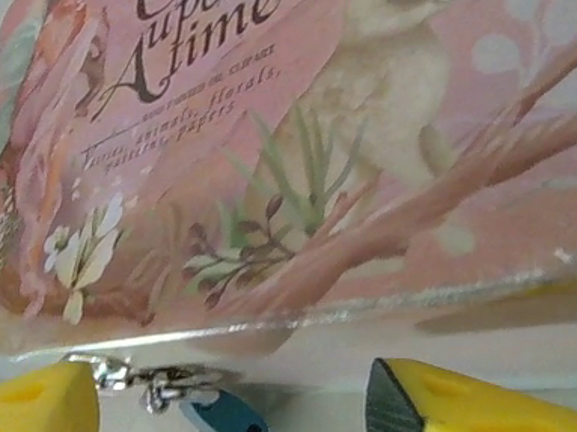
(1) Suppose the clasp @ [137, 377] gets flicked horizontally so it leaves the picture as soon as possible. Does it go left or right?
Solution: Left
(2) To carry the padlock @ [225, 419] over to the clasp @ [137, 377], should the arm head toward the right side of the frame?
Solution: No
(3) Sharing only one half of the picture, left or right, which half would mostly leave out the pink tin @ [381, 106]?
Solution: Left
